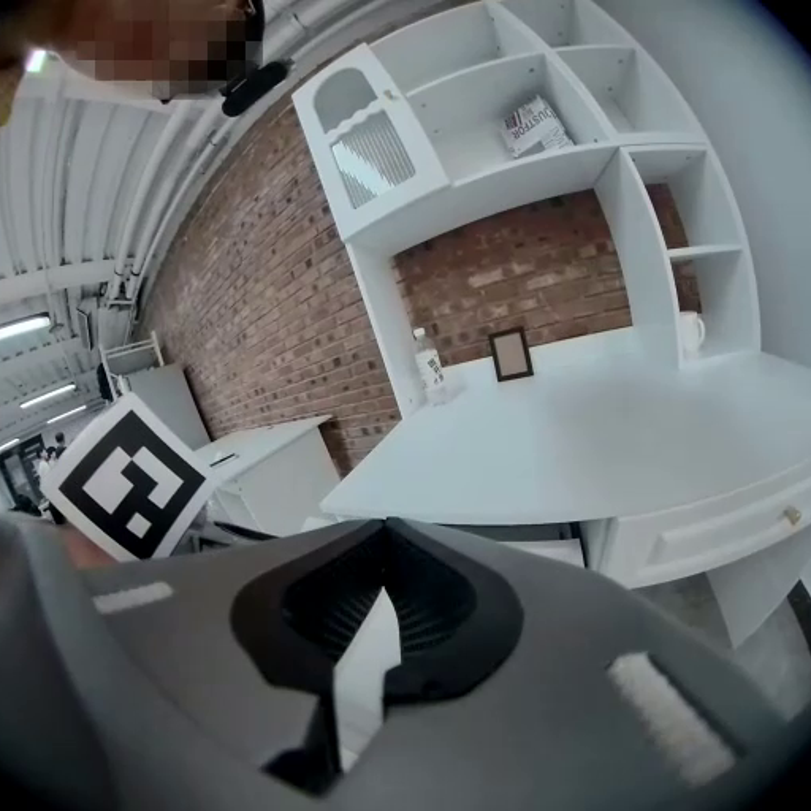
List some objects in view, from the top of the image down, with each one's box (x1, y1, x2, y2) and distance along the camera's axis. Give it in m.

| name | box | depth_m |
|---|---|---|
| small dark picture frame | [488, 328, 534, 382] | 0.663 |
| white bottle | [413, 328, 447, 404] | 0.635 |

